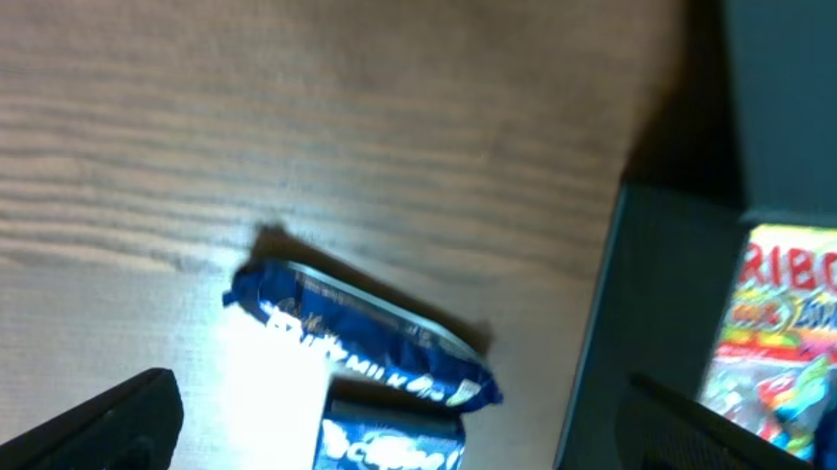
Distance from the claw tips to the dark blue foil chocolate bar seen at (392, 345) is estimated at 13.2cm.
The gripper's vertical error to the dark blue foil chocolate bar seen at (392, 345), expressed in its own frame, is 7.7cm down.
